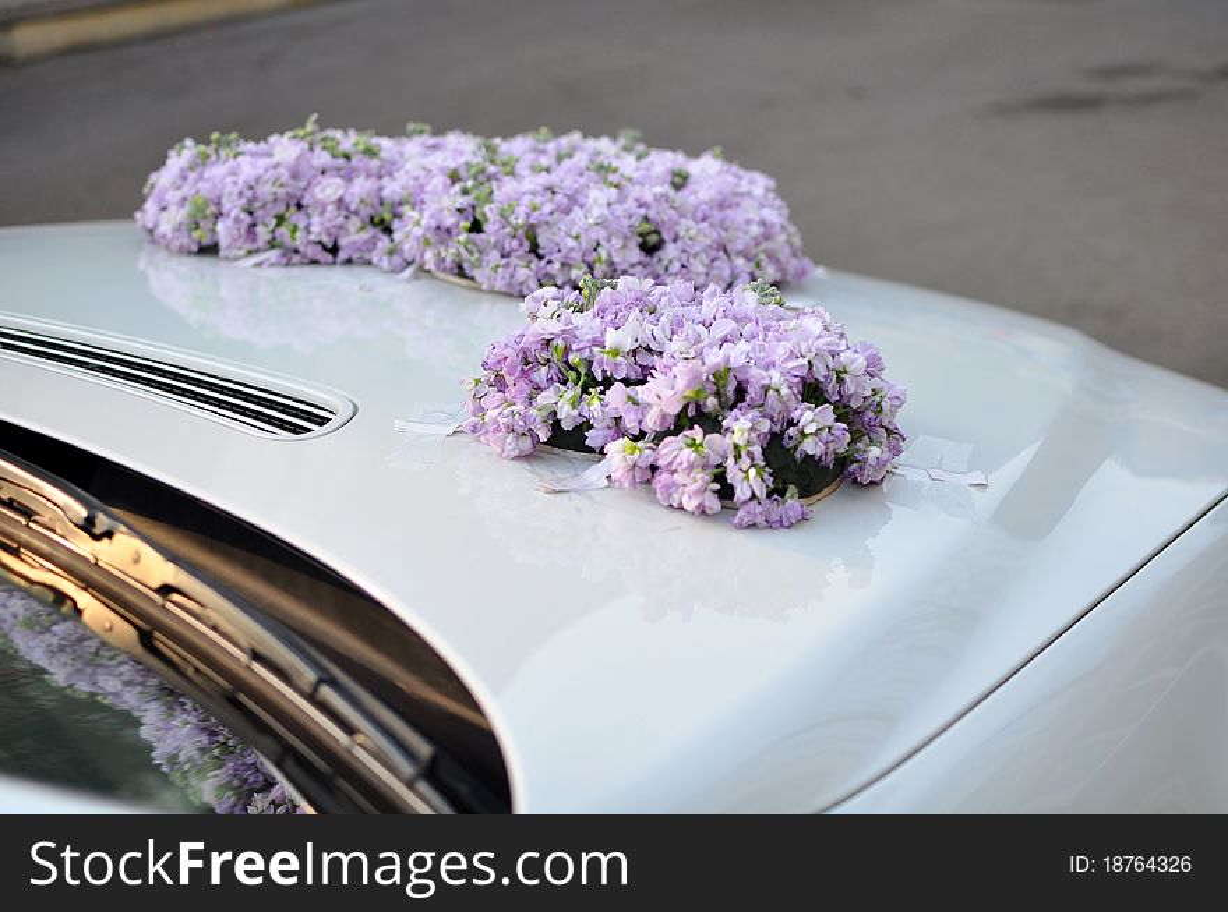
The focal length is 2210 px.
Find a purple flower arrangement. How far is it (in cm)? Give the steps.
Position in the image: (476, 208)
Edge pixels: (147, 191), (794, 230)
Apparent size = sqrt((794 - 147)**2 + (230 - 191)**2) = 648 px
Real size ~ 65.6 cm
Distance = focal length * real size / apparent size = 2210 * 65.6 / 648 = 223.7 cm
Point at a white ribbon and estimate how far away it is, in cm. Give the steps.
Position in the image: (581, 480)
Edge pixels: (543, 490), (613, 466)
Apparent size = sqrt((613 - 543)**2 + (490 - 466)**2) = 74 px
Real size ~ 5.2 cm
Distance = focal length * real size / apparent size = 2210 * 5.2 / 74 = 155.3 cm
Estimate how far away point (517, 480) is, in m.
1.555
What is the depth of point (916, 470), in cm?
159.8
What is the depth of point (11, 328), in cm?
179.1
